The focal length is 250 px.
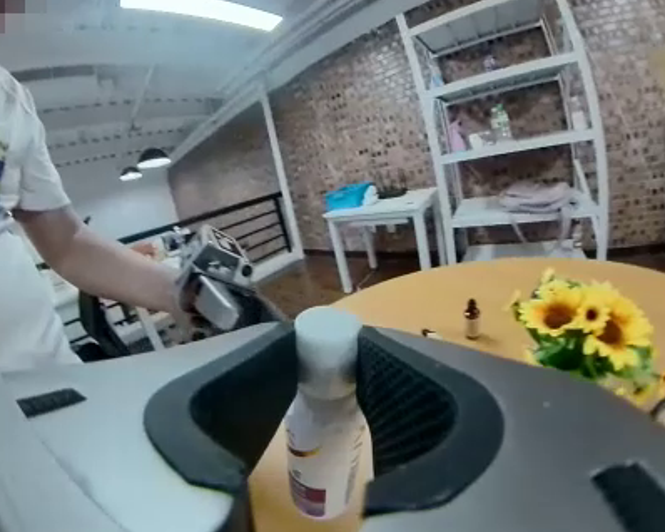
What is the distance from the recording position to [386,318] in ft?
2.010

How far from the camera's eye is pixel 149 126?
3675 millimetres

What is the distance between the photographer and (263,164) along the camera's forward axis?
351.1 cm

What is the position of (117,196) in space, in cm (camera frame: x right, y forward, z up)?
(-454.5, 416.7, 119.4)

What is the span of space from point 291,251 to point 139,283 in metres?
3.364

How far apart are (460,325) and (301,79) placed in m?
3.100

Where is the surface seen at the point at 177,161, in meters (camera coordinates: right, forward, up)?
(-4.067, 5.479, 2.530)

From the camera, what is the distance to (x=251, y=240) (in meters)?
3.390

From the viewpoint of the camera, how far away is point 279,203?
3431mm

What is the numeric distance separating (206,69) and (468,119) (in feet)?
11.436

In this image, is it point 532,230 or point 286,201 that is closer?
point 532,230

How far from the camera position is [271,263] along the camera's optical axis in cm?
342.9

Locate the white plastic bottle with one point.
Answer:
[328, 439]

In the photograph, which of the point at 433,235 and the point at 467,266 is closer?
the point at 467,266

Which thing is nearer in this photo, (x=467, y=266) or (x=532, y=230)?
(x=467, y=266)

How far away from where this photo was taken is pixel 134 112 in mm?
2504

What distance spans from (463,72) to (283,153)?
7.975ft

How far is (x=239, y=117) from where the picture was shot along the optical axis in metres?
3.428
